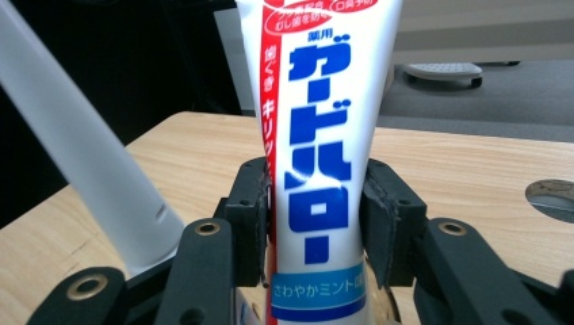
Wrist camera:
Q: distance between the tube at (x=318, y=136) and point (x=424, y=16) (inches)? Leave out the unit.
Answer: 47.5
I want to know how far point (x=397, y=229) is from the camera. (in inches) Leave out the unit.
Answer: 2.8
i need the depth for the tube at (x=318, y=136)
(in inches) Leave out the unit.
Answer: 3.4
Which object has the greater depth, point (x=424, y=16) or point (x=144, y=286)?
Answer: point (x=424, y=16)
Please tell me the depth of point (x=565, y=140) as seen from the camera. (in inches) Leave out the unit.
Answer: 41.5
